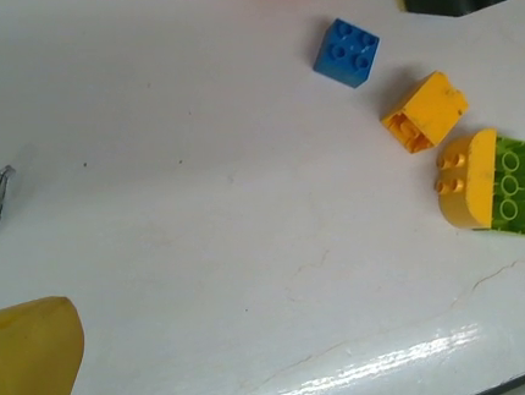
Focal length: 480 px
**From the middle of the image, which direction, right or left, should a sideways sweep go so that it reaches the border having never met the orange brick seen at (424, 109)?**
Left

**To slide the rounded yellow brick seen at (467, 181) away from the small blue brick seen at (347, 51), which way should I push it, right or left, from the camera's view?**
Right

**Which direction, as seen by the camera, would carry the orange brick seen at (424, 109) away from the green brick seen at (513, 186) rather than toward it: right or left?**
Left

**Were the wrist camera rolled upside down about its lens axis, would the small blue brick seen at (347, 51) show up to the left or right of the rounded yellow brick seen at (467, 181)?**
Right

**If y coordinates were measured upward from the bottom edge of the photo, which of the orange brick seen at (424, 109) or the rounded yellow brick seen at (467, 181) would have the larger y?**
The orange brick

